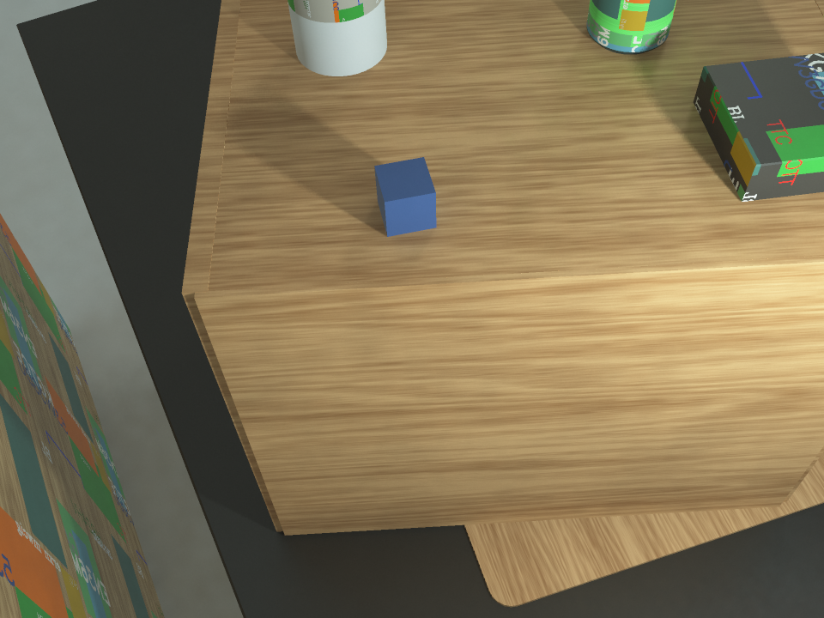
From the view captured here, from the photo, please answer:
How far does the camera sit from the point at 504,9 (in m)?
0.599

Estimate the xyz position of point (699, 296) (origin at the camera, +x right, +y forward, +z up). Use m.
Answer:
(0.156, 0.479, 0.007)

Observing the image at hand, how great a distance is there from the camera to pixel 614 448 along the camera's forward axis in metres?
0.620

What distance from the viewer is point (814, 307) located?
1.618 feet

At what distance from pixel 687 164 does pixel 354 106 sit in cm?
20.3

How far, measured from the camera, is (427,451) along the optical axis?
610 millimetres

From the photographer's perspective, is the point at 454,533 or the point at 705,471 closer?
the point at 705,471

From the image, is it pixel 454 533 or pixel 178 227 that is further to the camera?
pixel 178 227

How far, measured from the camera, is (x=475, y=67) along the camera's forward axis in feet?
1.847

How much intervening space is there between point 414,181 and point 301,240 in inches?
2.75

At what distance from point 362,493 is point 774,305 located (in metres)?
0.325

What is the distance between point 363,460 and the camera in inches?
24.25

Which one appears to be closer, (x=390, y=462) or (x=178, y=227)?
(x=390, y=462)

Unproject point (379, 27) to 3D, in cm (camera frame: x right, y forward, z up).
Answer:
(-2.0, 55.2, 17.7)

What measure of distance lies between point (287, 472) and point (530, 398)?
0.611 ft

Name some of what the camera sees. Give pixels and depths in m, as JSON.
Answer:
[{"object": "cube", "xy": [406, 196], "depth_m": 0.460}]

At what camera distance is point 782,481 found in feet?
2.225

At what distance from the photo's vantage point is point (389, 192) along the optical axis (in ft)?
1.515
